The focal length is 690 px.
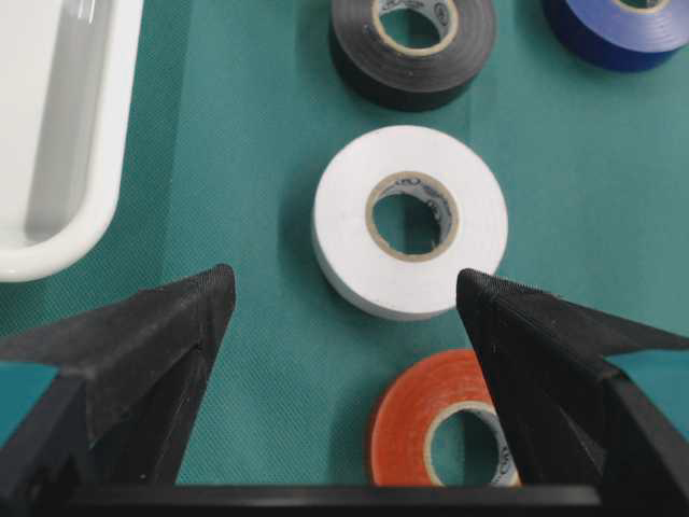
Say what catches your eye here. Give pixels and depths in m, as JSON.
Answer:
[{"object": "white roll", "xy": [411, 221], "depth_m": 0.284}]

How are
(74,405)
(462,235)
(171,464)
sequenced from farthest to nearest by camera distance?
1. (462,235)
2. (171,464)
3. (74,405)

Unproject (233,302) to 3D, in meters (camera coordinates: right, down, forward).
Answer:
(-0.025, 0.012, 0.168)

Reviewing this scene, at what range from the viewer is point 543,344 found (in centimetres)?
12.0

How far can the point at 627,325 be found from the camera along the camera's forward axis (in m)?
0.116

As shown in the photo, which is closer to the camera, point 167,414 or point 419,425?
point 167,414

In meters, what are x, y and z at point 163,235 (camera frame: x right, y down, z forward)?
(-0.066, -0.007, 0.267)

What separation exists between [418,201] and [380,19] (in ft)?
0.286

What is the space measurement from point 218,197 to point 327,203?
1.80 inches

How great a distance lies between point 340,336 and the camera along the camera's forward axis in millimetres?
267

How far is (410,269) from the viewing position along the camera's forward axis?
0.850ft

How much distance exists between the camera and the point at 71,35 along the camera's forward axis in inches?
11.12

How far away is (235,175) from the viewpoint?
0.912ft

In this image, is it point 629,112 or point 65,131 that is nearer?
point 65,131

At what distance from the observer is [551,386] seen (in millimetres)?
119

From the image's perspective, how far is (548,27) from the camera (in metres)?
0.318

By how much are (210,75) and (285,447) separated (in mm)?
154

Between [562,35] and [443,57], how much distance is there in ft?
0.223
